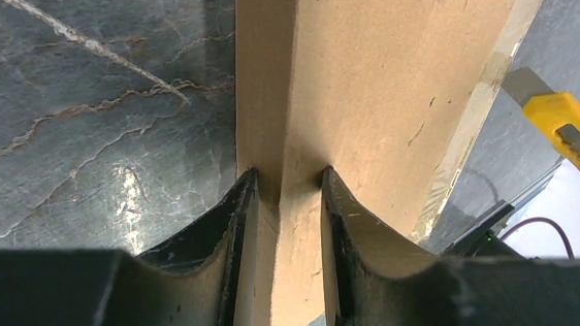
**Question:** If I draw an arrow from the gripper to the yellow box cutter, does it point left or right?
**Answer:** Right

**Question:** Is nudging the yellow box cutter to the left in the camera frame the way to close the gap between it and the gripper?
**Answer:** Yes

